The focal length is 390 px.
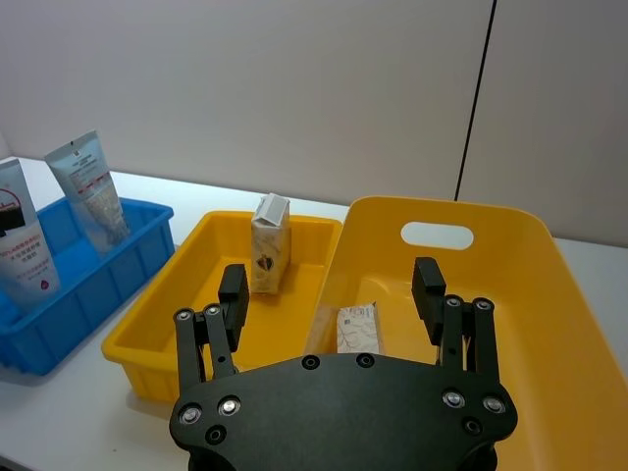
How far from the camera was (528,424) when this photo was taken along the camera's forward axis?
0.330 m

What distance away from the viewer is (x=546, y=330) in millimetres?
350

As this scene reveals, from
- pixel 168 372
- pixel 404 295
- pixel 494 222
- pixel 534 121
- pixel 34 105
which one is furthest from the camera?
pixel 34 105

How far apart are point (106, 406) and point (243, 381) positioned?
12.41 inches

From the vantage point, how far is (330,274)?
0.341 meters

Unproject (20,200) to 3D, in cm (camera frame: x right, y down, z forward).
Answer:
(-30.2, -3.6, 39.2)

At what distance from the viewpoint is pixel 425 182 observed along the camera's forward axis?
0.613 metres

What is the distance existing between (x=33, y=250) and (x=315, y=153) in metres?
0.414

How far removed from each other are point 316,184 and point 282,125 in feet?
0.386

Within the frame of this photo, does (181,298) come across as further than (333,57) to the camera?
No

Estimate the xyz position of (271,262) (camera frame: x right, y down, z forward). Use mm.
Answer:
(-50, 31, 444)

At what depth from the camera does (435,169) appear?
0.597 metres

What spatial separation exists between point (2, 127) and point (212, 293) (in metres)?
0.751

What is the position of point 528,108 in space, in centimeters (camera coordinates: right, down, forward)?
(28.6, -17.0, 51.2)

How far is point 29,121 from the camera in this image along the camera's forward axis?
0.814 m

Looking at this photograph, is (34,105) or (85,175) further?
(34,105)

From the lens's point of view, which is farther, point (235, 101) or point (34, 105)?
point (34, 105)

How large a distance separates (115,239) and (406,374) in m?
0.481

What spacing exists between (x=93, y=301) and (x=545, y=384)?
0.456 m

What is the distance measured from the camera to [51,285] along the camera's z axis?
430 millimetres

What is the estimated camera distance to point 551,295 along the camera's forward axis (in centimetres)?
34.9

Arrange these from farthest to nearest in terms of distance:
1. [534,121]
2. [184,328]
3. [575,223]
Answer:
[575,223] > [534,121] > [184,328]

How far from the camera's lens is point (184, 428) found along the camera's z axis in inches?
4.15
